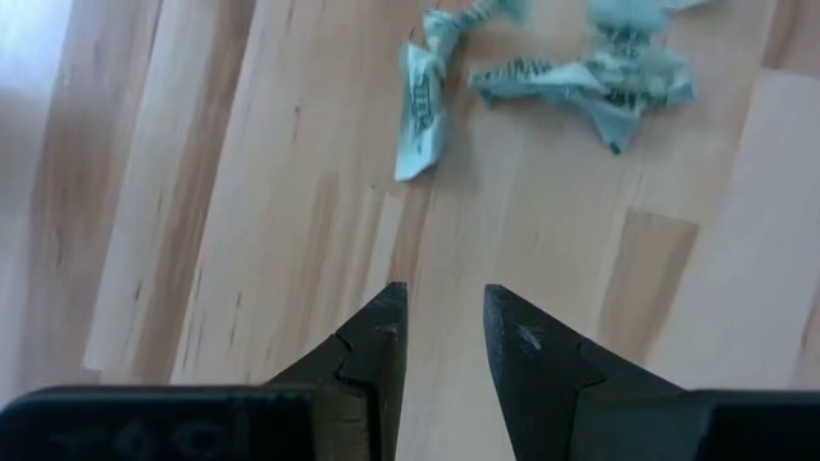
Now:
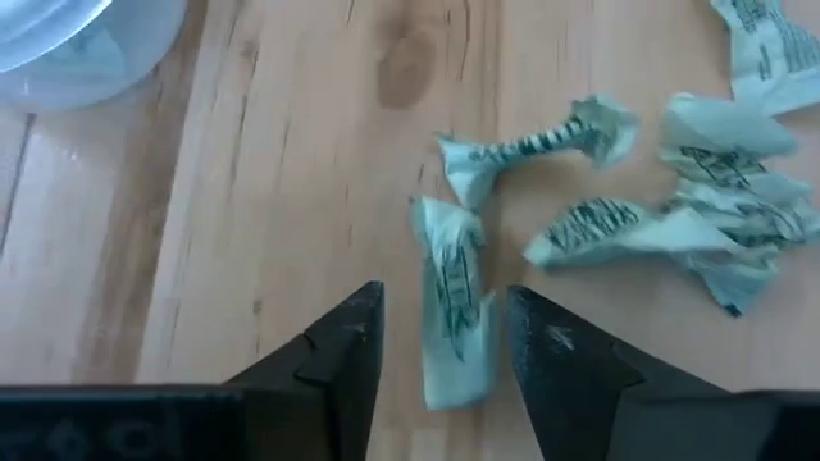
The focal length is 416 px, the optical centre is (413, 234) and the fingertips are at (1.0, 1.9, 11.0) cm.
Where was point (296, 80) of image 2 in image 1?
out of view
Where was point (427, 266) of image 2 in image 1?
[405, 91]
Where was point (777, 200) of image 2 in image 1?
[658, 69]
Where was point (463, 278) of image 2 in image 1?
[426, 97]
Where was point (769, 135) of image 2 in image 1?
[647, 16]
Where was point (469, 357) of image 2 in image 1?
[424, 148]
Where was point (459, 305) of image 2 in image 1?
[422, 115]
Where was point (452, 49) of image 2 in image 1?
out of view
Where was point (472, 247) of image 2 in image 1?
[435, 79]
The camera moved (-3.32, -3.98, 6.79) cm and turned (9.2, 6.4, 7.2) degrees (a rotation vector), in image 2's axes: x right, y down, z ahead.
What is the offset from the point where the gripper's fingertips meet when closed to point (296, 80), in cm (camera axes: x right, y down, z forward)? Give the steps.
Same point in image 1: out of view, so can't triangulate
Depth by eye ≈ 12.8 cm
Right of the camera = (x - centre x) · depth / focal length = (296 - 413) · 12.8 / 416 = -3.6 cm
Down from the camera = (y - centre y) · depth / focal length = (80 - 234) · 12.8 / 416 = -4.7 cm
Offset = (right, down, depth) - fingertips = (-3.6, -4.7, 12.8) - (1.0, 1.9, 11.0) = (-4.6, -6.6, 1.8) cm
Between the fingers? no
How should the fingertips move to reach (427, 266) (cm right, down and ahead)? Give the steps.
Same point in image 1: (405, 91)
Lens distortion: small
Corrected for the turn = (405, 91) rotated by (-9.2, -6.4, -7.2) degrees = (346, 166)
Parallax in y = 166 - 266 = -100 px
Pixels from centre = 166 - 234 = -68 px
Depth = (focal length · move down - pixels from centre · move ahead) / parallax = (416 · (-3.98) - (-68) · 6.79) / (-100) = (-1655.68 - (-461.72)) / (-100) = -1193.96 / (-100) = 11.9 cm
Right of the camera = (x - centre x) · depth / focal length = (427 - 413) · 11.9 / 416 = 0.4 cm
Down from the camera = (y - centre y) · depth / focal length = (266 - 234) · 11.9 / 416 = 0.9 cm
Offset = (right, down, depth) - fingertips = (0.4, 0.9, 11.9) - (1.0, 1.9, 11.0) = (-0.6, -1.0, 0.9) cm
Between the fingers? maybe
